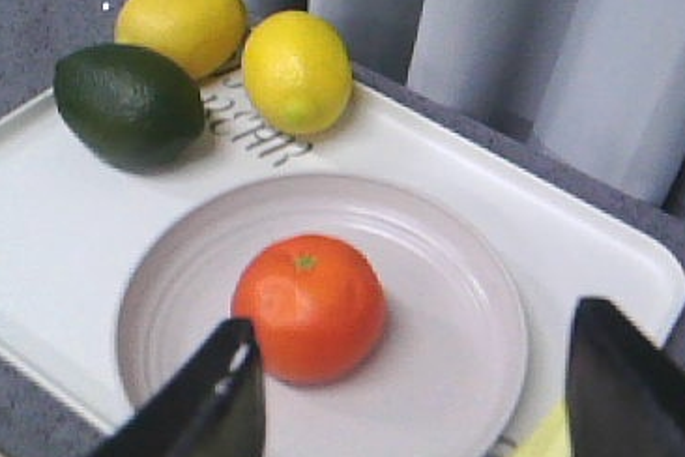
Measuring sideways from the tray located at <21, 235>, which edge of the frame, right or left, could a ruler reach only in the longest distance? right
To hide the part of the tray located at <21, 235>, which half of the photo should you cover, the right or left? left
